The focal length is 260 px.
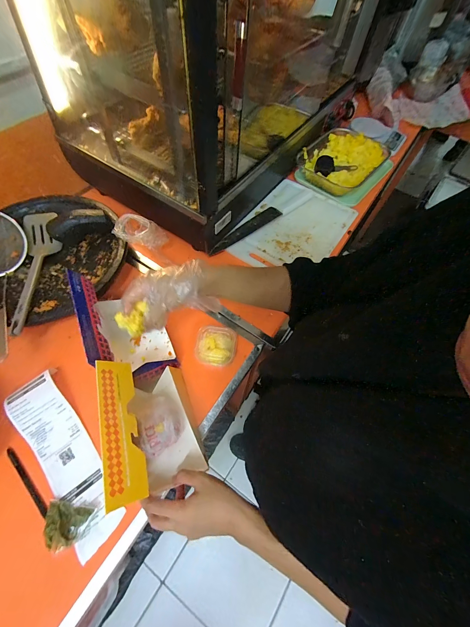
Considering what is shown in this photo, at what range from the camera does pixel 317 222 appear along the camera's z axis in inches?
27.90

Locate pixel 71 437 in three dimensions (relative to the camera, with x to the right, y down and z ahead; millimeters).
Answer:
(-277, 210, 443)

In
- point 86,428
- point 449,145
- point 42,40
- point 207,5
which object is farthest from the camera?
point 449,145

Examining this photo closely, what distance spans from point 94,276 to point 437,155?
2.716m

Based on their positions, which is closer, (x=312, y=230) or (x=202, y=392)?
(x=202, y=392)

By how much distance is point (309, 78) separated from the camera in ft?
3.109

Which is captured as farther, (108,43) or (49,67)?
(49,67)

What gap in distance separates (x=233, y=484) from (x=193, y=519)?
878 mm

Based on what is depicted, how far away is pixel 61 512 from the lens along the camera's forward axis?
38.4cm

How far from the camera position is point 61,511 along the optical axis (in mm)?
385

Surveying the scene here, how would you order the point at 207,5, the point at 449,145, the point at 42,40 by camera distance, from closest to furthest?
1. the point at 207,5
2. the point at 42,40
3. the point at 449,145

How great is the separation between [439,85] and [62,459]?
171.5cm

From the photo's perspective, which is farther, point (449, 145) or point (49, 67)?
point (449, 145)

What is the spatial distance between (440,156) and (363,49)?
1580 millimetres

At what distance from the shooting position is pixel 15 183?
26.41 inches

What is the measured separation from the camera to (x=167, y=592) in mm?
987

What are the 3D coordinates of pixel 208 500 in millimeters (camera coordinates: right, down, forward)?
(-35, 244, 339)

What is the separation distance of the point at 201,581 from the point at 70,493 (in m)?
1.003

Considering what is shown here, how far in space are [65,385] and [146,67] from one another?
2.113 feet

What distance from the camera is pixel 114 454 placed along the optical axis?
305 mm

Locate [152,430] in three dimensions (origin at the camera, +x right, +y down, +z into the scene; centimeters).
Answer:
(-12.7, 18.2, 40.4)

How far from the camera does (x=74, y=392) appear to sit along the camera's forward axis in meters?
0.493

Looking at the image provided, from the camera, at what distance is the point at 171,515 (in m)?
0.342
